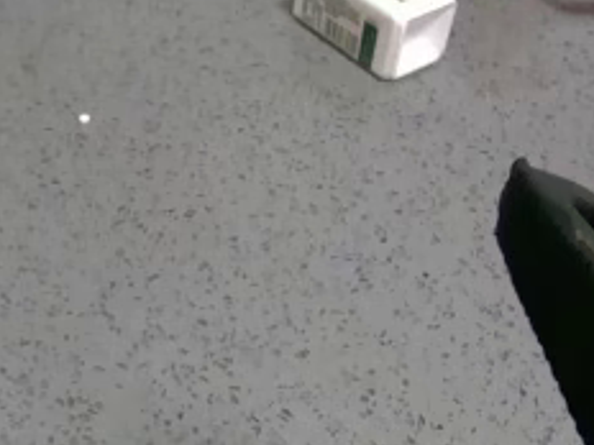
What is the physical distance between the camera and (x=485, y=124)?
0.434 meters

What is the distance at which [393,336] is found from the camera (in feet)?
1.090

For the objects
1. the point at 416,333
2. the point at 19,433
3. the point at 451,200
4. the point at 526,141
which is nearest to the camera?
the point at 19,433

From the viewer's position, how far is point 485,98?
1.469ft

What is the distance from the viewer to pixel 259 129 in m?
0.414

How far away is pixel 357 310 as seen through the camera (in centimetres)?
33.8

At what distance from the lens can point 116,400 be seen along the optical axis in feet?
0.967

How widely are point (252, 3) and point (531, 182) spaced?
0.400 m

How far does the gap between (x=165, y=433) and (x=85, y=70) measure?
226 mm

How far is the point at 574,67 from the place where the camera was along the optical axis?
0.475 meters

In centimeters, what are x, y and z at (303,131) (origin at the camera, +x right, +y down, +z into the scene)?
(0.1, -4.5, 41.5)

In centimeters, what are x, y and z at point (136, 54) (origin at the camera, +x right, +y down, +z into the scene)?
(-8.8, -9.2, 44.9)

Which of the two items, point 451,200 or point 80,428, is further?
point 451,200

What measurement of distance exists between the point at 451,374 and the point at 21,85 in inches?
10.17

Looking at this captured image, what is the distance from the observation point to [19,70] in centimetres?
43.0

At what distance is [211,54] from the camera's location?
45.5cm

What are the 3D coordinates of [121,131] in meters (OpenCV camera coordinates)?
(-0.087, -0.045, 0.402)

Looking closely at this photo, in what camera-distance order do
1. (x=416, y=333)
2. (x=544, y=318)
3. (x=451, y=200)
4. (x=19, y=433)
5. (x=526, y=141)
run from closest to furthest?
1. (x=544, y=318)
2. (x=19, y=433)
3. (x=416, y=333)
4. (x=451, y=200)
5. (x=526, y=141)

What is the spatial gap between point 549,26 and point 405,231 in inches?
7.65

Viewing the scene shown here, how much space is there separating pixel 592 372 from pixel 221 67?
36.2cm

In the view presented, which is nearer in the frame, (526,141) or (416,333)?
(416,333)

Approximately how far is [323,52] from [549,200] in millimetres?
358

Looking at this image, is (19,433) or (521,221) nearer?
(521,221)
